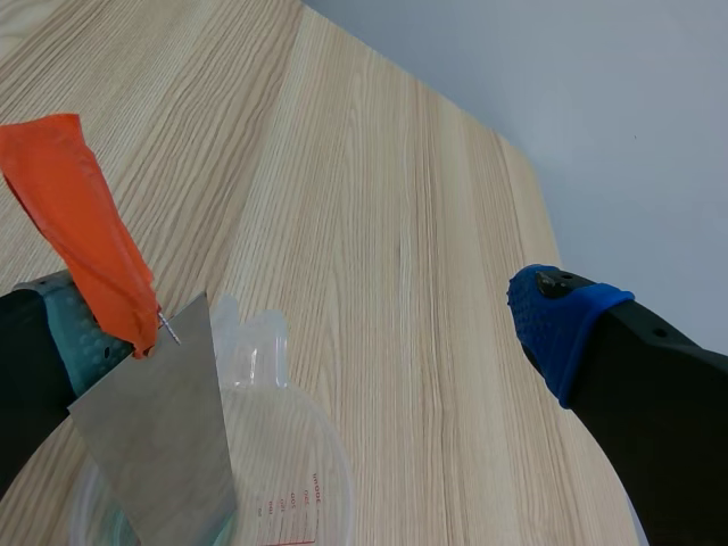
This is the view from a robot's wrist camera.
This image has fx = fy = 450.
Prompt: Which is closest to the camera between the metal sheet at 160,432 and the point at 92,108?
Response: The metal sheet at 160,432

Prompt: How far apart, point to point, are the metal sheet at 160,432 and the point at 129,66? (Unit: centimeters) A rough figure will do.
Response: 31 cm

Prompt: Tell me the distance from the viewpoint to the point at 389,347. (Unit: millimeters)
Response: 335 mm

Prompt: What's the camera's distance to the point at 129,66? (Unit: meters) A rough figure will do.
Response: 0.33 m

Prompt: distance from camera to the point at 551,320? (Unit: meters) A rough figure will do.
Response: 0.09 m

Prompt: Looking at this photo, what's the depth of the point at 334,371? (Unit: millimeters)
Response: 297 mm

